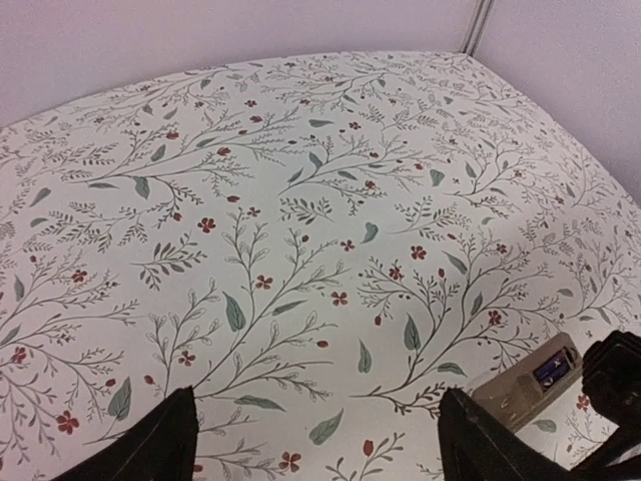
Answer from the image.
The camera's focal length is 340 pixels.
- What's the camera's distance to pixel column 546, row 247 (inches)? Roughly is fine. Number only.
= 14
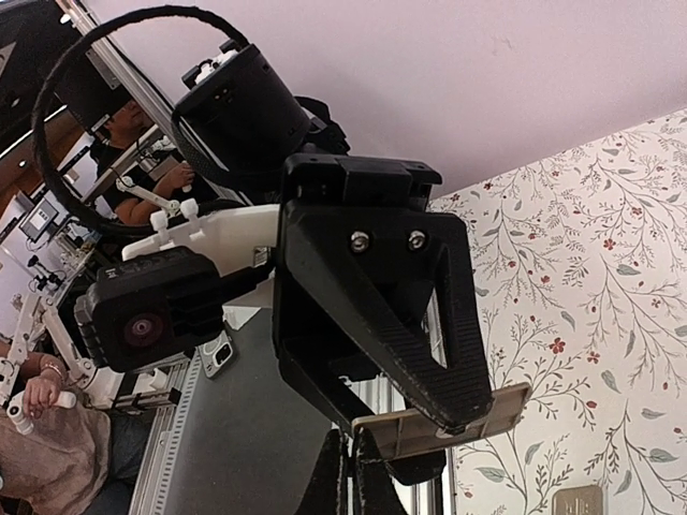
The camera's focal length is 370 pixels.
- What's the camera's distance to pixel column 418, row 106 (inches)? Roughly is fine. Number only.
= 23
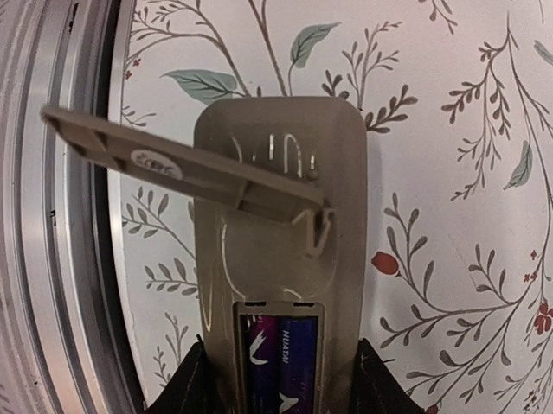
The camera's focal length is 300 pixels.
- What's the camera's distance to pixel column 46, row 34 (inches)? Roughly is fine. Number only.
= 5
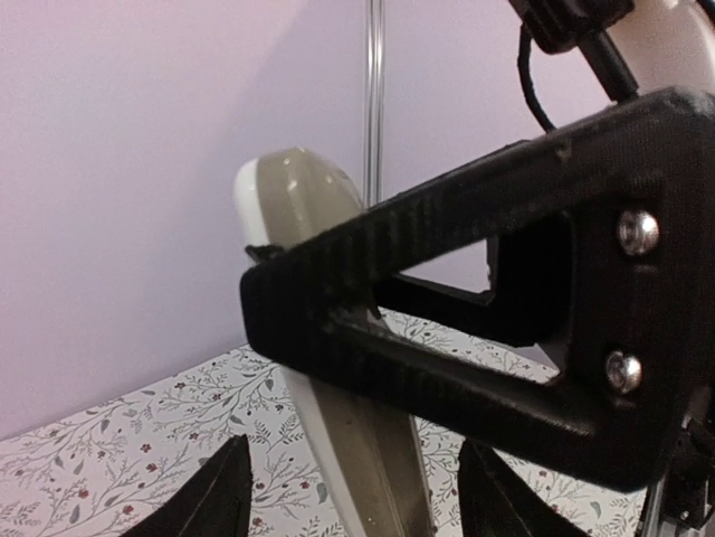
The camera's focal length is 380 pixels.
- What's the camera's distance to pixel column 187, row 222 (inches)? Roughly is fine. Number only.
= 23
